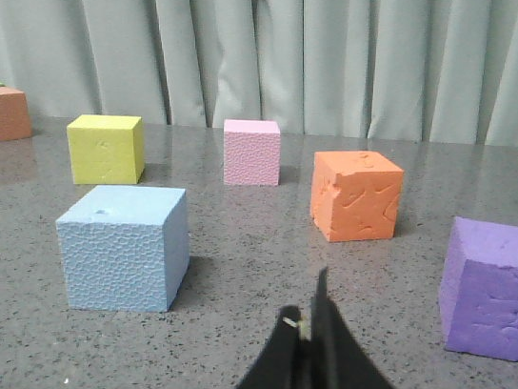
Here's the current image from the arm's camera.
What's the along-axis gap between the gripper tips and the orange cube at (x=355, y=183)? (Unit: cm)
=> 26.3 centimetres from the fingertips.
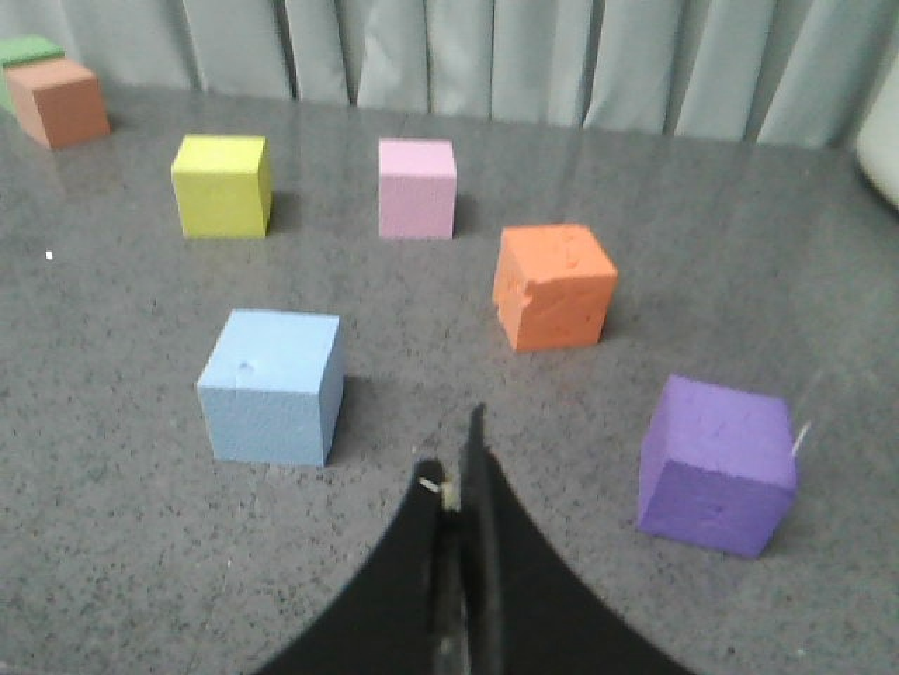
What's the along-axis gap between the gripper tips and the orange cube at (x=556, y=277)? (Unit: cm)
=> 30.9 centimetres from the fingertips.
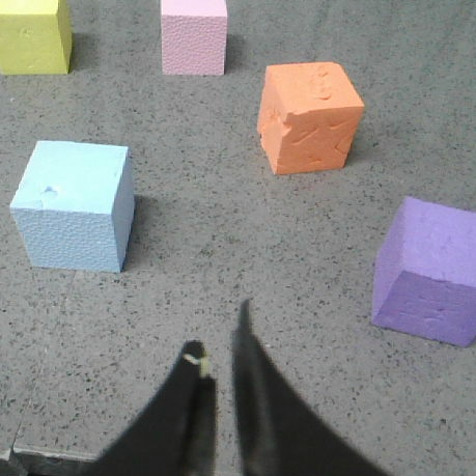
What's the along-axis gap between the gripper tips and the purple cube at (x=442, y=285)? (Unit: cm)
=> 15.8 centimetres from the fingertips.
